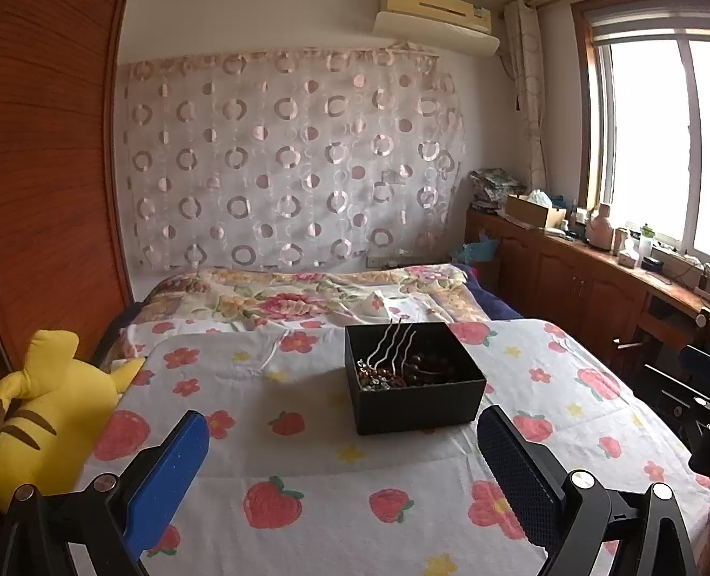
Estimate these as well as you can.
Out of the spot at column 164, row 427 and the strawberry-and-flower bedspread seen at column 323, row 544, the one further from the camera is the spot at column 164, row 427.
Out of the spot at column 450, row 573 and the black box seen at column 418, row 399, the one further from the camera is the black box seen at column 418, row 399.
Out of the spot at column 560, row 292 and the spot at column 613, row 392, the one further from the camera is the spot at column 560, row 292.
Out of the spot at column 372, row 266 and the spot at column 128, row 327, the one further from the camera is the spot at column 372, row 266.
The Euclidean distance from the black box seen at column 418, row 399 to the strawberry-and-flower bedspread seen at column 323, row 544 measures 0.155 meters.
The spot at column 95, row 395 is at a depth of 0.468 meters.
